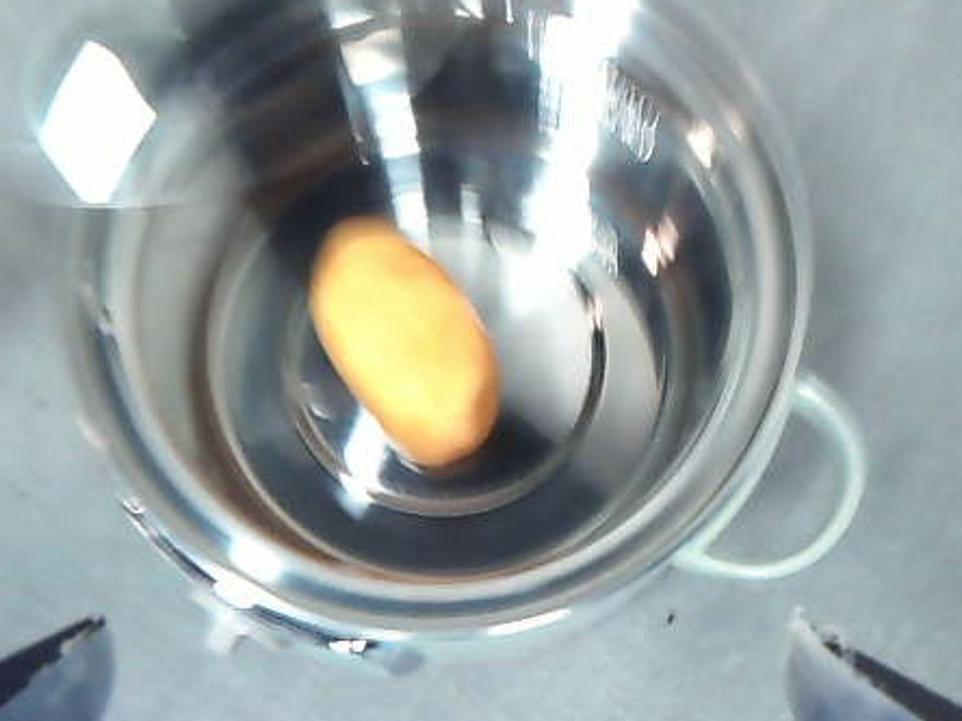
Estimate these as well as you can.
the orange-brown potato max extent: 9.5 cm
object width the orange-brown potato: 5.3 cm
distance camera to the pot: 31.8 cm
